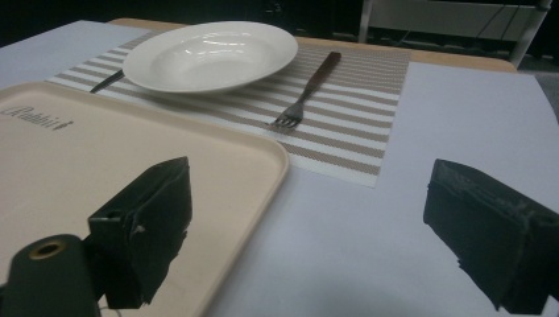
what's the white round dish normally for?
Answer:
serving food
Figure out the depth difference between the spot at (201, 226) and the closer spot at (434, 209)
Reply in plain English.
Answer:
The spot at (201, 226) is 11.2cm farther back.
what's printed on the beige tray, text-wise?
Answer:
the word "Rabbit" in script
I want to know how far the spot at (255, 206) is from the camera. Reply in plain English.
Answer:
I'd say 21.3cm.
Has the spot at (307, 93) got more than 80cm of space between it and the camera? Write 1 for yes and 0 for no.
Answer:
0
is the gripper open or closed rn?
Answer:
open
